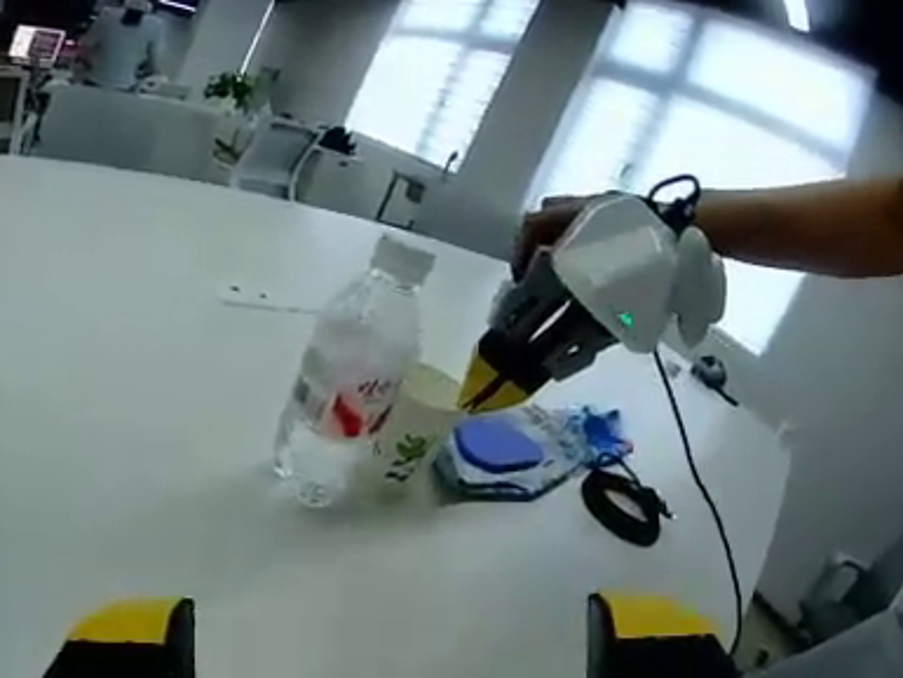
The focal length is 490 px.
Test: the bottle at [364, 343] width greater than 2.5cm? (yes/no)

yes

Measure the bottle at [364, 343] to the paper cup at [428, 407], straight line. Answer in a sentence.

The straight-line distance between the bottle at [364, 343] and the paper cup at [428, 407] is 7.9cm.

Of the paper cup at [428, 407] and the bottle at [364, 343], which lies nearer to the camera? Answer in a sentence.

Depth-wise, of the paper cup at [428, 407] and the bottle at [364, 343], the nearer is the bottle.

